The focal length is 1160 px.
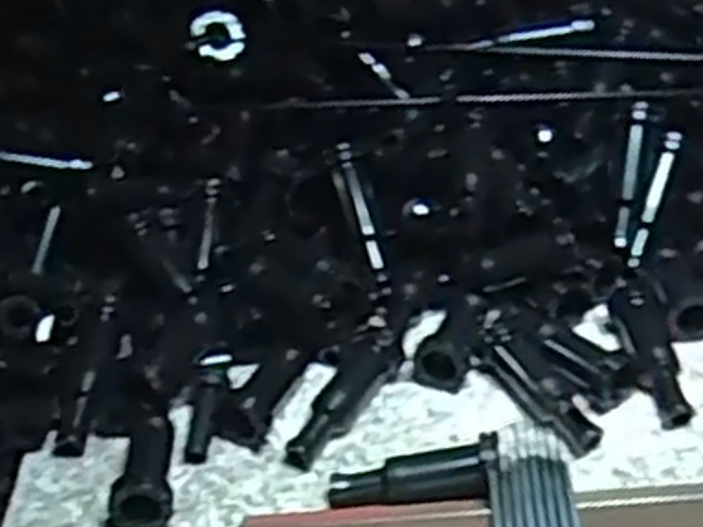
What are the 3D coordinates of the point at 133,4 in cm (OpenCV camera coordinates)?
(-12.0, -14.2, 65.2)

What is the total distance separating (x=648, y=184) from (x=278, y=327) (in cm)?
18.2

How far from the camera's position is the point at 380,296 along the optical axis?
0.509 m

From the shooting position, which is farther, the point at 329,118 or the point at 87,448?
the point at 329,118

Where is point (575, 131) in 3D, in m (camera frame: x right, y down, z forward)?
(0.104, -0.062, 0.539)

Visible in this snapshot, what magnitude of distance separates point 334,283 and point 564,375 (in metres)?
0.106

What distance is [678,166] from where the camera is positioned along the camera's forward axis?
0.539m

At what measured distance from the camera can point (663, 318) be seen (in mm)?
489

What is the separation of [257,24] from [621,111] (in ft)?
0.605

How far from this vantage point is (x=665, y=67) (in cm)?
53.9

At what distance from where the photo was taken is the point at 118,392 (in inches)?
18.95

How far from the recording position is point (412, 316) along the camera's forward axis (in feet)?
1.694

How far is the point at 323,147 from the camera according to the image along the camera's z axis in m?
0.539

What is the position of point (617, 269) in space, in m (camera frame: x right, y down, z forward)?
(0.119, 0.002, 0.517)

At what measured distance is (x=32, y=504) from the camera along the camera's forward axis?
1.506ft

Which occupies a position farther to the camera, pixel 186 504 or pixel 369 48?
pixel 369 48

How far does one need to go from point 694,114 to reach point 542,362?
141mm

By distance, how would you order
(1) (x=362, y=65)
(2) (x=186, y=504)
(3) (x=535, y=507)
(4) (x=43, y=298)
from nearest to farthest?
1. (3) (x=535, y=507)
2. (2) (x=186, y=504)
3. (4) (x=43, y=298)
4. (1) (x=362, y=65)

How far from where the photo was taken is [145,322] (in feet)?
1.638

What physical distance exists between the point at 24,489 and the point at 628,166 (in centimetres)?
29.2

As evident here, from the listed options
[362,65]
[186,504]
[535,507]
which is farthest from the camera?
[362,65]

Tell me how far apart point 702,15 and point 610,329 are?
0.544 ft
